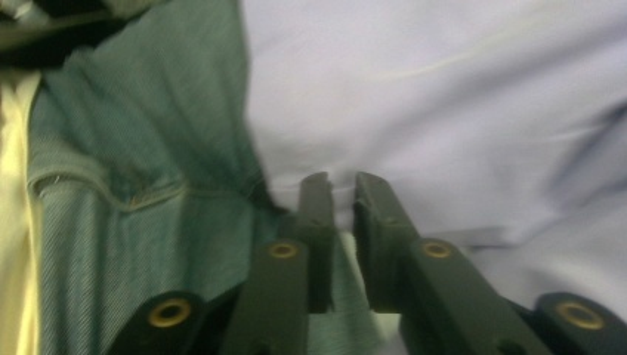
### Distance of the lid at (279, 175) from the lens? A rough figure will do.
I don't see the lid anywhere in the frame.

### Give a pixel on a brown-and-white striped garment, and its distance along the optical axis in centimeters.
I'd need a view that shows the brown-and-white striped garment, and this one doesn't.

### Along the viewing direction, how far away is the lilac fabric at (459, 96)? A rough figure will do.
~11 centimeters.

